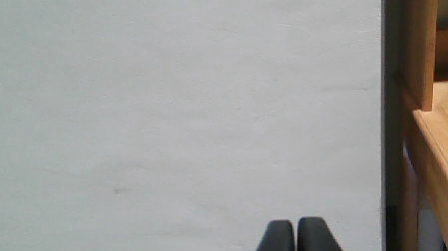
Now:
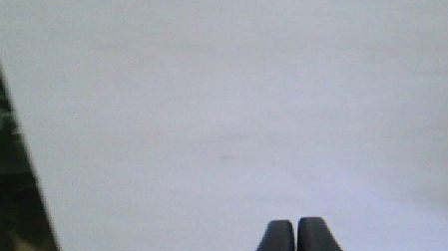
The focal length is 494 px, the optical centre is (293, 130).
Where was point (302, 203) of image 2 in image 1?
[209, 234]
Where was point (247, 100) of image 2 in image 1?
[140, 121]
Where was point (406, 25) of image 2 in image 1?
[307, 37]
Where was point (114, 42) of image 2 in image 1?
out of view
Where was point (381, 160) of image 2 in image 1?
[291, 180]
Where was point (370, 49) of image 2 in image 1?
[271, 63]
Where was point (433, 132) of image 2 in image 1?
[342, 149]
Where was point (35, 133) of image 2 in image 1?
out of view
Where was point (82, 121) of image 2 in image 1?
out of view
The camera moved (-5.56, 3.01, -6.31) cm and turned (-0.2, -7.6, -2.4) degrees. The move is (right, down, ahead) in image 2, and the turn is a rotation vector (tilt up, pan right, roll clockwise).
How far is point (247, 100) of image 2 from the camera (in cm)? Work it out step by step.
Same point in image 1: (140, 121)
Lens distortion: small
With the camera's turn undone = (140, 121) rotated by (0.2, 7.6, 2.4) degrees = (210, 115)
Disparity in x = 210 − 247 = -37 px
Pixels from centre = 210 − 293 = -83 px
Depth = (focal length × move right − pixels from centre × move ahead) / disparity = (494 × (-5.56) − (-83) × (-6.31)) / (-37) = (-2746.64 − 523.73) / (-37) = -3270.37 / (-37) = 88.4 cm
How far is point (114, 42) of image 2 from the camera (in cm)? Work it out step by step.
Same point in image 1: out of view, so can't triangulate
Estimated depth ≈ 90.2 cm
